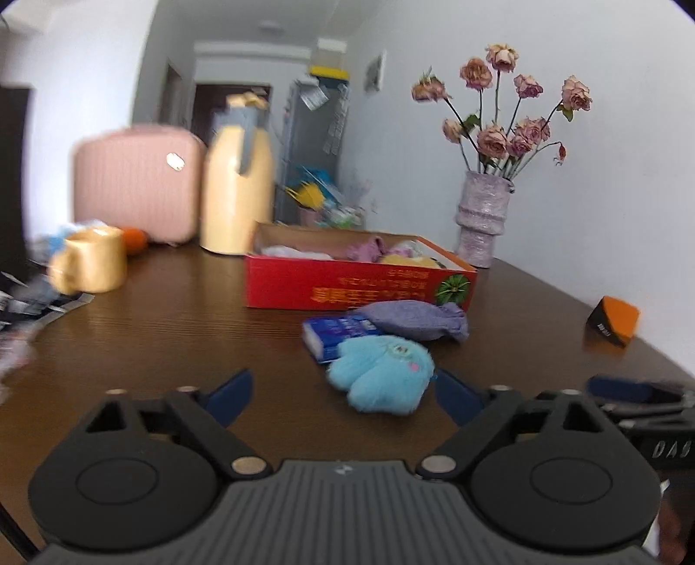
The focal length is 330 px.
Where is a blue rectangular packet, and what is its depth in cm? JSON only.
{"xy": [337, 333], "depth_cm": 32.3}
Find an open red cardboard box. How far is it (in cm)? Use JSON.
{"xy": [356, 291], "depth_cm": 42.4}
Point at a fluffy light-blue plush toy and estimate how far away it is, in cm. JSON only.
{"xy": [382, 376], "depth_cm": 25.5}
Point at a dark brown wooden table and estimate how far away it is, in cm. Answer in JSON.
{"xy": [174, 330], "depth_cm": 32.4}
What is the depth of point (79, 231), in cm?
38.6
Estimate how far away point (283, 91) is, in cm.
409.6
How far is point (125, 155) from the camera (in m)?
0.50
